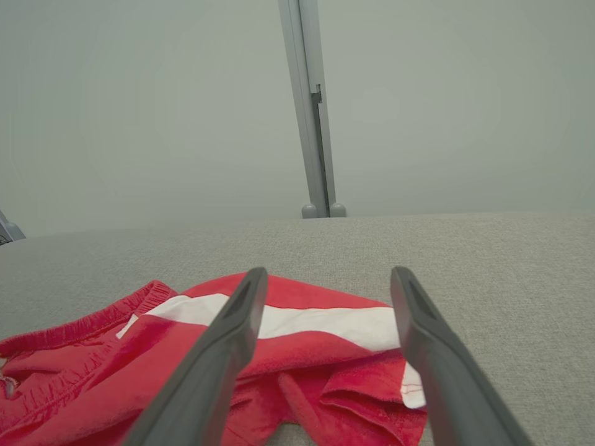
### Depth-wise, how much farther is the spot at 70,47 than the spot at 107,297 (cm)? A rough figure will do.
38 cm

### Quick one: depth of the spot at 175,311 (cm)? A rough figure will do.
23 cm

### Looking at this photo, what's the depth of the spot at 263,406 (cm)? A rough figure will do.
17 cm

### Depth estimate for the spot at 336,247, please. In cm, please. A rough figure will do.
36 cm

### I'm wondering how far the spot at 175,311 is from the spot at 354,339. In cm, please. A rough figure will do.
14 cm

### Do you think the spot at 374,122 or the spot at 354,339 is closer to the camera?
The spot at 354,339

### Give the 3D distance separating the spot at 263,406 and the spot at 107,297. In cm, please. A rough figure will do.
25 cm

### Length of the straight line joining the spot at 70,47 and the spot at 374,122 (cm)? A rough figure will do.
68 cm

